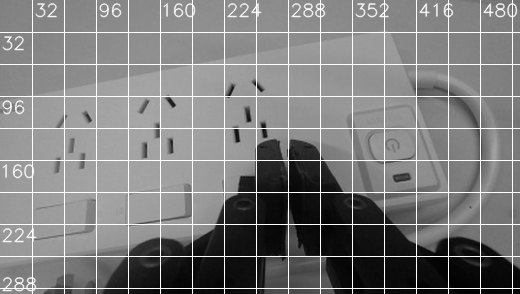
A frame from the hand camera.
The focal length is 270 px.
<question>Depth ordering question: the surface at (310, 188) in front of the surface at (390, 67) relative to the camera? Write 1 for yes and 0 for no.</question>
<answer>1</answer>
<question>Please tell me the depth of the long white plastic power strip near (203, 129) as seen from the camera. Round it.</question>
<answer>12cm</answer>
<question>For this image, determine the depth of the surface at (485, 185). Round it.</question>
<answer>12cm</answer>
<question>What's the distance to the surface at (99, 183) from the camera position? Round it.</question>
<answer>12cm</answer>
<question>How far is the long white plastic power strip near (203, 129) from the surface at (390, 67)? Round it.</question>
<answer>9cm</answer>
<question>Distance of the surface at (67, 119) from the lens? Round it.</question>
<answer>14cm</answer>
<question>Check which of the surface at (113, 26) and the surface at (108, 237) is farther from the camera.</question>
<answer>The surface at (113, 26)</answer>
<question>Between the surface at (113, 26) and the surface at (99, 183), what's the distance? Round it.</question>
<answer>12cm</answer>
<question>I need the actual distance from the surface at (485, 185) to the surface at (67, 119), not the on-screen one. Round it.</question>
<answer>20cm</answer>
